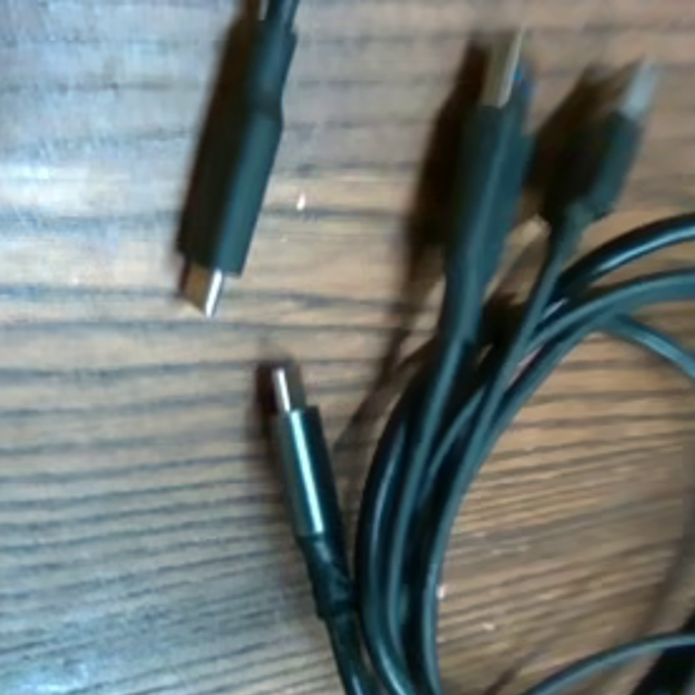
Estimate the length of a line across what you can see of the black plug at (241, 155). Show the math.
True span ≈ 1.2 cm
Edges: (200, 145), (273, 163)
Span in pixels = sqrt((273 - 200)^2 + (163 - 145)^2) = 75 px
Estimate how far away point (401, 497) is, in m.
0.15
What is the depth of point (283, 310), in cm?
13.7
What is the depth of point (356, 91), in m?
0.13
